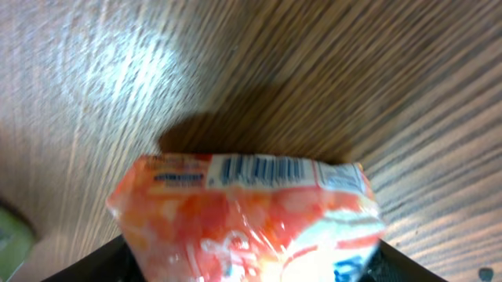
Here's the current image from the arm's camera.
### As seen by the hand camera, should the hand move up or down to line up on the barcode at [249, 169]? Answer in a sentence.
In the gripper's camera frame, the direction toward the barcode at [249, 169] is up.

